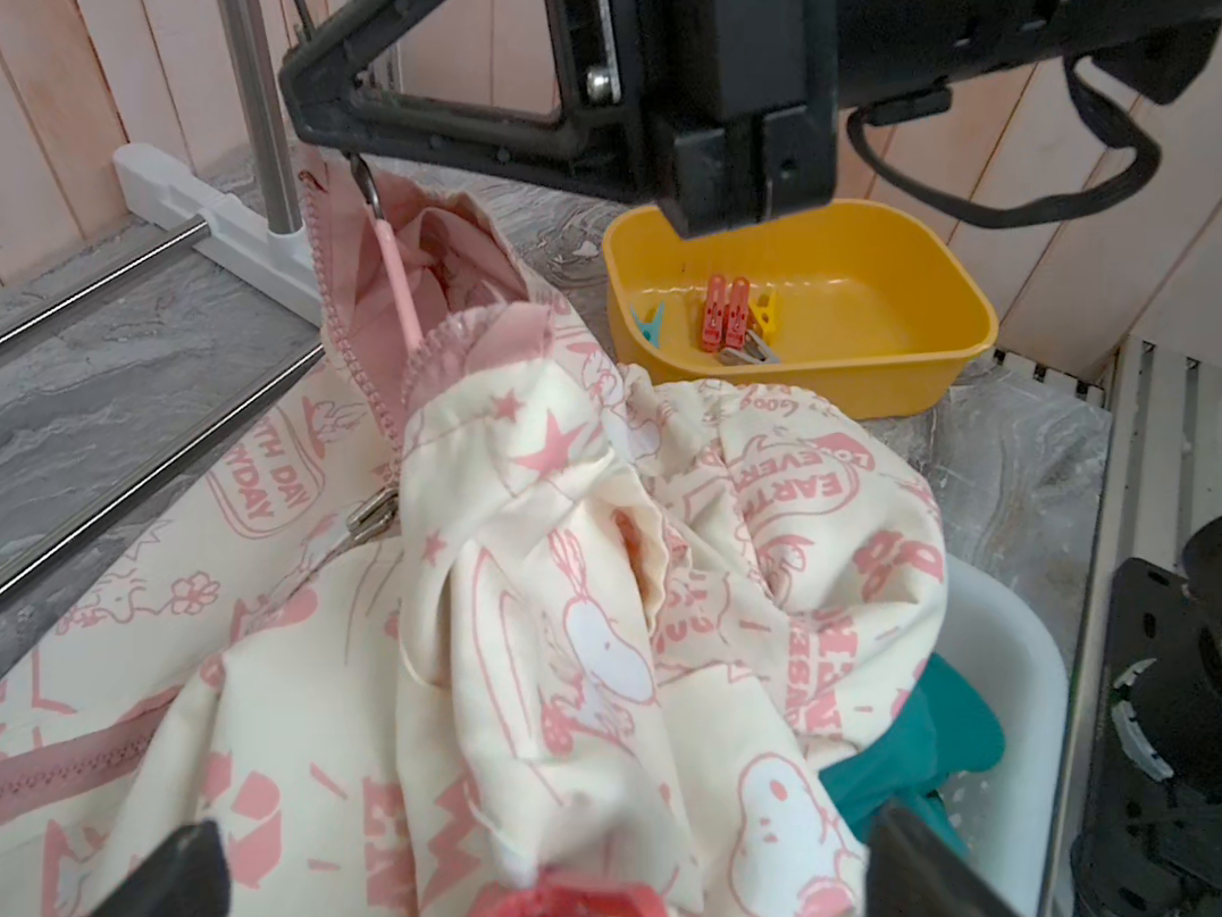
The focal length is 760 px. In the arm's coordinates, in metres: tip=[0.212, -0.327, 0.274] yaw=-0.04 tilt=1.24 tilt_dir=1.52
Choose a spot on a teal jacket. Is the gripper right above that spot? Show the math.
Teal jacket: at (922, 732)
Where the gripper would land: below the image
Error right in the image ≈ 0.129 m
Error up in the image ≈ 0.073 m
Image right, in the arm's axes = (cos(yaw), sin(yaw)) = (cos(-0.04), sin(-0.04)) = (0.999, -0.040)
Image up, in the arm's axes = (-sin(yaw), cos(yaw)) = (0.040, 0.999)
Move = error right × image right + error up × image up = 0.129 × (0.999, -0.040) + 0.073 × (0.040, 0.999) = (0.132, 0.068) m
Target = tip + move = (0.212, -0.327) + (0.132, 0.068) = (0.344, -0.259) m
Length of the move = √(0.132² + 0.068²) = 0.148 m
Lined up (within 0.02 m)? 0.148 ≥ 0.02, so no
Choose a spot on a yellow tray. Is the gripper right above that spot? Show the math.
Yellow tray: at (887, 378)
Where the gripper would land: below the image
Error right in the image ≈ 0.220 m
Error up in the image ≈ 0.310 m
Image right, in the arm's axes = (cos(yaw), sin(yaw)) = (cos(-0.04), sin(-0.04)) = (0.999, -0.040)
Image up, in the arm's axes = (-sin(yaw), cos(yaw)) = (0.040, 0.999)
Move = error right × image right + error up × image up = 0.220 × (0.999, -0.040) + 0.310 × (0.040, 0.999) = (0.232, 0.301) m
Target = tip + move = (0.212, -0.327) + (0.232, 0.301) = (0.444, -0.026) m
Length of the move = √(0.232² + 0.301²) = 0.380 m
Lined up (within 0.02 m)? 0.380 ≥ 0.02, so no
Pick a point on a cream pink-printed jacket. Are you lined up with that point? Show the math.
Cream pink-printed jacket: at (534, 542)
Where the gripper would land: below the image
Error right in the image ≈ -0.002 m
Error up in the image ≈ 0.065 m
Image right, in the arm's axes = (cos(yaw), sin(yaw)) = (cos(-0.04), sin(-0.04)) = (0.999, -0.040)
Image up, in the arm's axes = (-sin(yaw), cos(yaw)) = (0.040, 0.999)
Move = error right × image right + error up × image up = -0.002 × (0.999, -0.040) + 0.065 × (0.040, 0.999) = (0.001, 0.065) m
Target = tip + move = (0.212, -0.327) + (0.001, 0.065) = (0.213, -0.262) m
Length of the move = √(0.001² + 0.065²) = 0.065 m
Lined up (within 0.02 m)? 0.065 ≥ 0.02, so no
